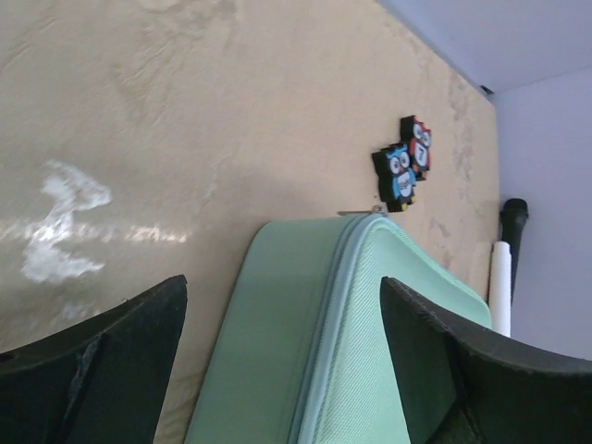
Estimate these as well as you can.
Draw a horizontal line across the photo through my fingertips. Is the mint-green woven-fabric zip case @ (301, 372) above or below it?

below

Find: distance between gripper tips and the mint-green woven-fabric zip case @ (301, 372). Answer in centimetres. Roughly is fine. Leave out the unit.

6

